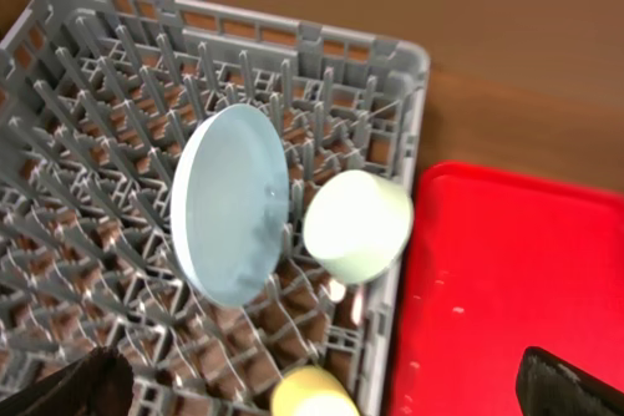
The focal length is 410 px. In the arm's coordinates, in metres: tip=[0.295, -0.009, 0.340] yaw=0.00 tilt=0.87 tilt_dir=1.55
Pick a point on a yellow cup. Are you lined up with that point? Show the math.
Yellow cup: pixel (314, 410)
Going straight down, the gripper lands at: (315, 392)
Offset right in the image ≈ -0.001 m
Offset up in the image ≈ -0.013 m
Image right, in the arm's axes = (cos(yaw), sin(yaw)) = (cos(0.00), sin(0.00)) = (1.000, 0.000)
Image up, in the arm's axes = (-sin(yaw), cos(yaw)) = (0.000, 1.000)
Move = offset right · image right + offset up · image up = -0.001 · (1.000, 0.000) + (-0.013) · (0.000, 1.000) = (-0.001, -0.013) m
New position = tip + move = (0.295, -0.009) + (-0.001, -0.013) = (0.294, -0.022) m
Length of the move = √((-0.001)² + (-0.013)²) = 0.013 m
Lined up (within 0.02 m)? 0.013 < 0.02, so yes
